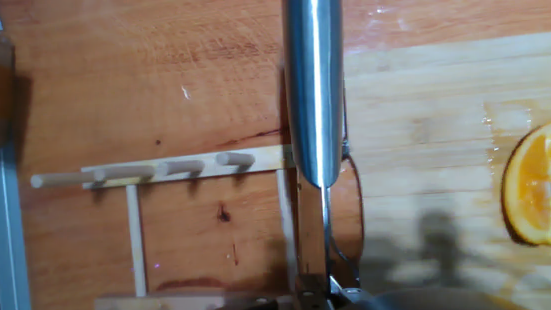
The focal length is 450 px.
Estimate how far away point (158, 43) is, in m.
0.387
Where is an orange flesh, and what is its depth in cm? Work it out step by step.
Location: (534, 184)
Edges: (534, 140), (534, 225)
Span in pixels = 225 - 140 = 85 px
Actual span ≈ 5.9 cm
Distance = focal length · actual span / span in pixels = 450 · 5.9 / 85 = 31.2 cm
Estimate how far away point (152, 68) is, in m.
0.387
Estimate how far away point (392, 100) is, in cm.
33.4
